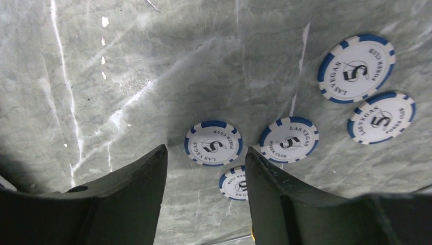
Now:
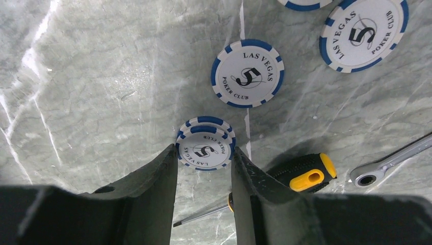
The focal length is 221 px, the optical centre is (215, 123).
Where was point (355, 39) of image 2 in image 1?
[375, 123]
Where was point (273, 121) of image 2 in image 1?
[301, 172]
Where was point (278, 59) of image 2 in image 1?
[315, 132]
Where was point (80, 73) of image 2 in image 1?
[154, 129]
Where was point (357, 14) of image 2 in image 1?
[379, 108]
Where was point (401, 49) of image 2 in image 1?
[407, 130]
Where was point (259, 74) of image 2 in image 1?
[298, 141]
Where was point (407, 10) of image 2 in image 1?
[415, 108]
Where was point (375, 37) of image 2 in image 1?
[389, 123]
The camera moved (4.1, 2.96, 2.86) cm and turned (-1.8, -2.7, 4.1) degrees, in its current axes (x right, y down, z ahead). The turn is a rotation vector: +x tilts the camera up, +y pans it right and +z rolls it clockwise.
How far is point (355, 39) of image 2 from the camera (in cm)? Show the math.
In image 1: (375, 123)
Lens distortion: small
Without the rotation = (375, 123) rotated by (1.8, 2.7, -4.1) degrees = (391, 104)
Disparity in y = 104 - 39 = 65 px
Pixels from centre = 104 - 123 = -19 px
Depth = (focal length · move down - pixels from centre · move ahead) / disparity = (221 · 2.96 - (-19) · 2.86) / 65 = (654.16 - (-54.34)) / 65 = 708.5 / 65 = 10.9 cm
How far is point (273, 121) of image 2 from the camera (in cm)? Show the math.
In image 1: (301, 172)
Lens distortion: small
Without the rotation = (301, 172) rotated by (1.8, 2.7, -4.1) degrees = (316, 159)
Disparity in x = 316 - 273 = 43 px
Pixels from centre = 316 - 215 = 101 px
Depth = (focal length · move right - pixels from centre · move ahead) / disparity = (221 · 4.1 - 101 · 2.86) / 43 = (906.1 - 288.86) / 43 = 617.24 / 43 = 14.4 cm
